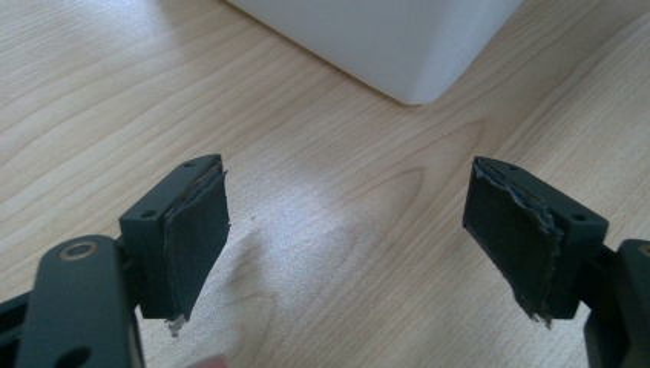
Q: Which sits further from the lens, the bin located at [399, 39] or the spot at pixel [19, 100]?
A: spot at pixel [19, 100]
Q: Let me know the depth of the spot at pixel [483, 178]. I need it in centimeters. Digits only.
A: 9.3
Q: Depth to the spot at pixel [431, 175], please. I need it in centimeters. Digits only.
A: 13.8
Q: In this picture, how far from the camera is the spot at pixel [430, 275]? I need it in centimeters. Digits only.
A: 12.0
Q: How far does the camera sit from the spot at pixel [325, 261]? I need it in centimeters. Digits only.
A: 12.1
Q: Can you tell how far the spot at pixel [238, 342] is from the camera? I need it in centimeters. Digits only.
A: 10.9
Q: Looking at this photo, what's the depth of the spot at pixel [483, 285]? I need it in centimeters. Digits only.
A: 11.9
